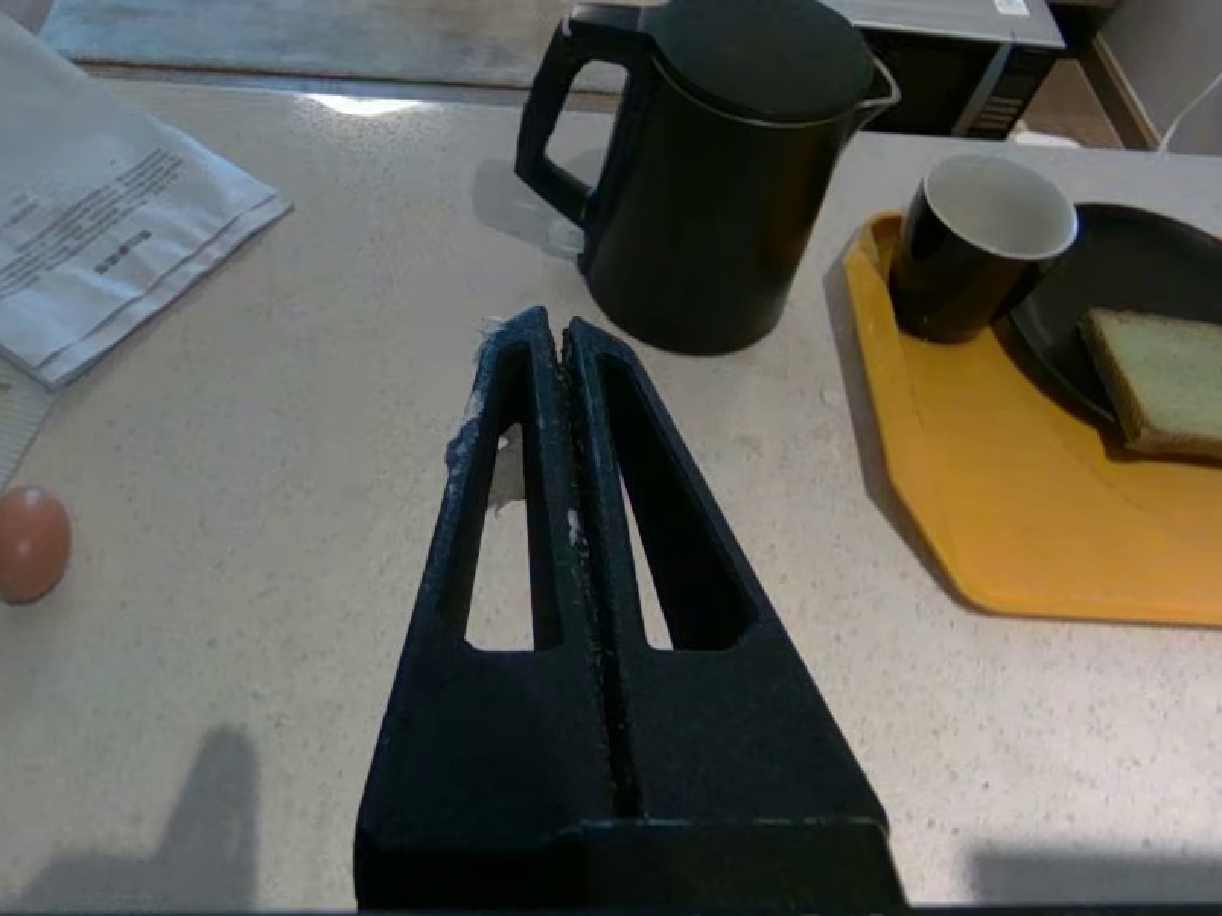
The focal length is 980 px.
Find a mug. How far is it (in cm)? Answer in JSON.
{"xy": [974, 244], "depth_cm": 57.6}
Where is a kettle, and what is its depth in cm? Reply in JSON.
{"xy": [717, 166], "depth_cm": 52.5}
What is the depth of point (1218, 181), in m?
0.76
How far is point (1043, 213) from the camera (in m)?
0.60
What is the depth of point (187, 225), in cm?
67.2
